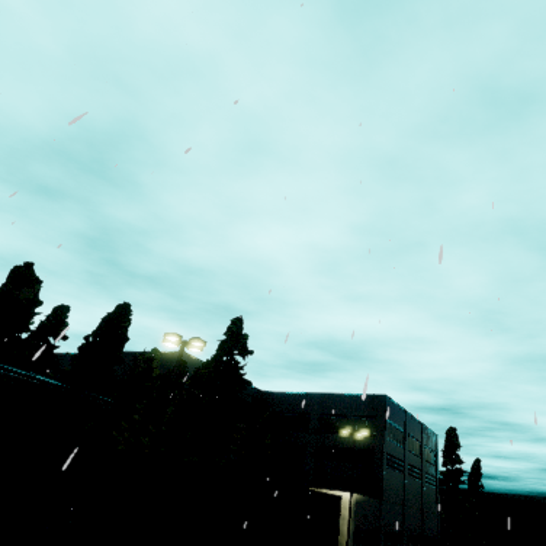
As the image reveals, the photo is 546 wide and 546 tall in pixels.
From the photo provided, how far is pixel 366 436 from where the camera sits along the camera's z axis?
52.7m

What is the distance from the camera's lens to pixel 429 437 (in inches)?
2682

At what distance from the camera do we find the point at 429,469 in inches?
2613

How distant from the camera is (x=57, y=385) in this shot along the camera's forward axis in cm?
1072

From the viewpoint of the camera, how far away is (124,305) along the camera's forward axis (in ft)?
133

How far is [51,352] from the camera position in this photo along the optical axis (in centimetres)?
4785

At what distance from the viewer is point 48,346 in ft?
159

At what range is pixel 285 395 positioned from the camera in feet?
197
